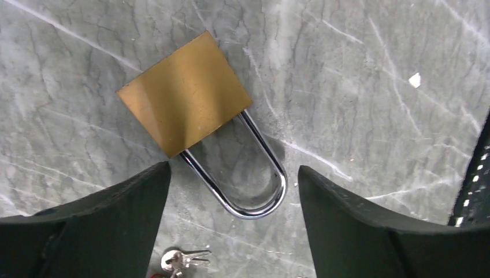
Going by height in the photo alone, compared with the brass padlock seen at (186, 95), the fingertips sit lower.
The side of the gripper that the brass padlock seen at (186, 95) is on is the left.
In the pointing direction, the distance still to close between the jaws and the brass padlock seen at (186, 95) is 0.015 metres.
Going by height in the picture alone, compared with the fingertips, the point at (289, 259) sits lower.
